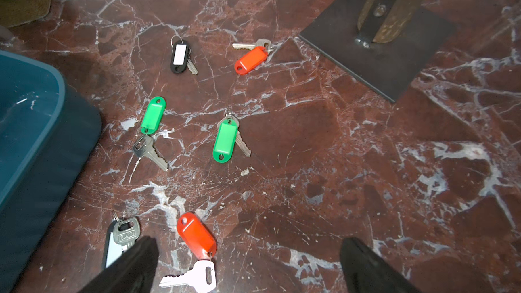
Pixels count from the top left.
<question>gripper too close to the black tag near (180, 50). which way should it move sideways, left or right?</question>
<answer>right</answer>
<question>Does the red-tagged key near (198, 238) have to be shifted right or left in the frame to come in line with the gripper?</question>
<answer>right</answer>
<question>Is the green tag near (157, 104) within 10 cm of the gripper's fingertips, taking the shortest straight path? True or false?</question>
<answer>false</answer>
